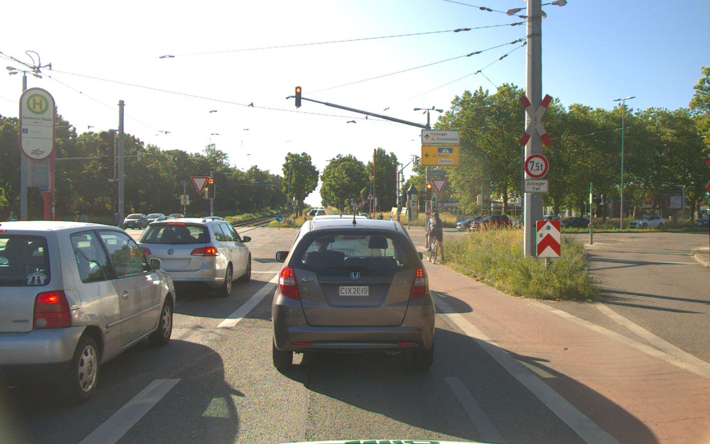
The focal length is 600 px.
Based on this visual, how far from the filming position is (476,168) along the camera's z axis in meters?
78.1

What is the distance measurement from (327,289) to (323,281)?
0.10 meters

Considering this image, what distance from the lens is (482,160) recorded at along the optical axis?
75.3 m

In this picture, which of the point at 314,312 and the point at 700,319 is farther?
the point at 700,319

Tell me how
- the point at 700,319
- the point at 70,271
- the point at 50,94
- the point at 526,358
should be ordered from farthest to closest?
1. the point at 50,94
2. the point at 700,319
3. the point at 526,358
4. the point at 70,271

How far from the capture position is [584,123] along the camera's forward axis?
79749 millimetres

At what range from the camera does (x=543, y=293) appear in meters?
12.2

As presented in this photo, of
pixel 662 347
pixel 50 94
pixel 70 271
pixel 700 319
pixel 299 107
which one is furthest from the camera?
pixel 299 107

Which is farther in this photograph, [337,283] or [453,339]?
[453,339]

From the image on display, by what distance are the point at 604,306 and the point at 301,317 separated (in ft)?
24.1

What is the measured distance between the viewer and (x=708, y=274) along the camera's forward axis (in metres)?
17.7

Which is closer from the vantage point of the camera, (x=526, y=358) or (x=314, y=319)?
(x=314, y=319)

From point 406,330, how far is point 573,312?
552 cm

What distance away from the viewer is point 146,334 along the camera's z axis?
6584mm

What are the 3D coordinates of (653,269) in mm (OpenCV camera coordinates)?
(9180, 1533, 18703)

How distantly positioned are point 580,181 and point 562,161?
5642 millimetres

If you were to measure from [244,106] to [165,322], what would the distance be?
49.0 feet

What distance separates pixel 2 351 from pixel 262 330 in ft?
13.1

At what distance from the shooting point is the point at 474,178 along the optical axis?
7545cm

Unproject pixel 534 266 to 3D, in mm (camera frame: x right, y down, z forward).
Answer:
(3789, 1011, 13053)

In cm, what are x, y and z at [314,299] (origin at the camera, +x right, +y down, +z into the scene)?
(-45, 74, 578)

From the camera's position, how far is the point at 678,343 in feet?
25.2

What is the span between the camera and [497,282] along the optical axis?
1401cm
